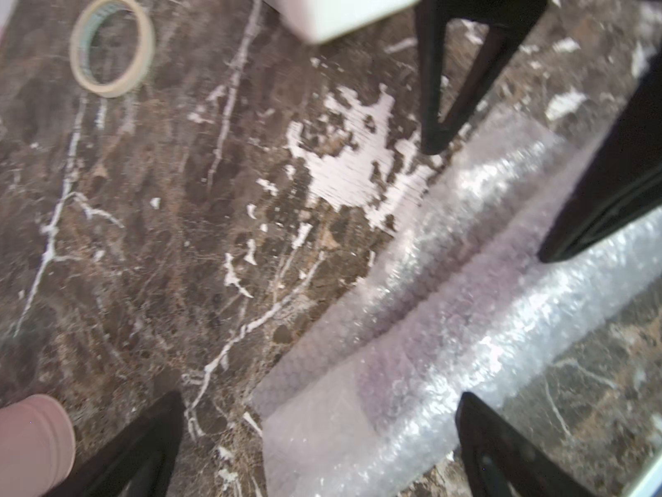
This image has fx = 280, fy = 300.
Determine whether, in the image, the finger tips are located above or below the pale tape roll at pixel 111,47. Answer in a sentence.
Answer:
The finger tips appear below the pale tape roll at pixel 111,47 in the image.
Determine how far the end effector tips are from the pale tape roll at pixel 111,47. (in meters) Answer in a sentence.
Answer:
Measured from the fingertips, the pale tape roll at pixel 111,47 is 0.373 meters away.
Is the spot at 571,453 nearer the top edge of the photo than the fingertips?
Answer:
No.
